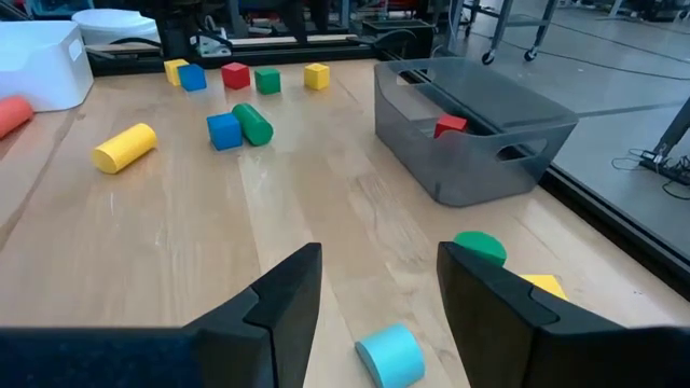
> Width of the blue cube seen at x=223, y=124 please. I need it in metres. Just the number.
0.034
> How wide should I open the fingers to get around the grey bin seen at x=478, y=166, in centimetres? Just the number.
20.1
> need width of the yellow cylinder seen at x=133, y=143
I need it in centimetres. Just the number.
3.0
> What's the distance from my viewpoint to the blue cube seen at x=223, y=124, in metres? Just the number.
0.390
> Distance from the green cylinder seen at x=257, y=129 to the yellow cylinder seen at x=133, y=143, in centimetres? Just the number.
12.8
